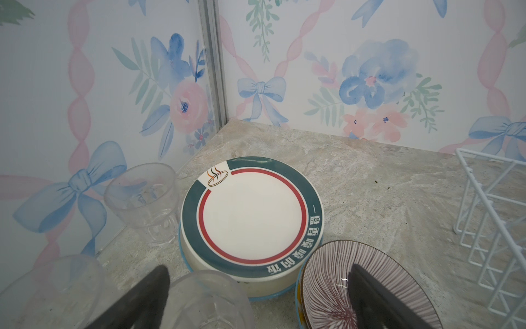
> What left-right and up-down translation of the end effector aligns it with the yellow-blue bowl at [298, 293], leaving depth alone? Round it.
Needs 4 cm to the right and 9 cm down to point at the yellow-blue bowl at [298, 293].
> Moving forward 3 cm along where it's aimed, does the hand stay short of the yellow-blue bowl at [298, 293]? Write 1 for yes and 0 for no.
1
